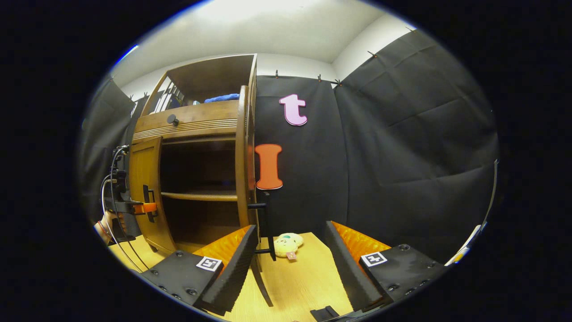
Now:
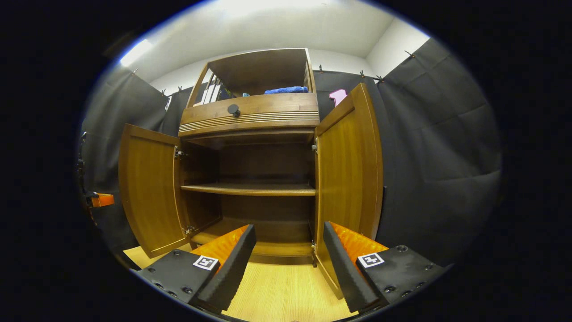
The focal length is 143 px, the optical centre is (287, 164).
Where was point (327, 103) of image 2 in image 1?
[277, 109]
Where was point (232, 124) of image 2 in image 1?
[172, 133]
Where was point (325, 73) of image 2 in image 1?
[280, 78]
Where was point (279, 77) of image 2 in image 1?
[229, 83]
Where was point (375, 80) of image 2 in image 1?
[333, 84]
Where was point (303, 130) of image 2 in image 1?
[229, 137]
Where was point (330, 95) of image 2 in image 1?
[281, 100]
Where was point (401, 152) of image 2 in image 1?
[354, 155]
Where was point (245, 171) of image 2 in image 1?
[193, 177]
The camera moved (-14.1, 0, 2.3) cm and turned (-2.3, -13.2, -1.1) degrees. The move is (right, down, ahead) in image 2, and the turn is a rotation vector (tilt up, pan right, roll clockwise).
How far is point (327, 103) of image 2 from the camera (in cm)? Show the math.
In image 1: (277, 109)
Lens distortion: too large to triangulate
Depth by eye ≈ 97.2 cm
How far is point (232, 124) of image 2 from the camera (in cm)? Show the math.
In image 1: (172, 133)
Lens distortion: too large to triangulate
Depth by eye ≈ 46.3 cm
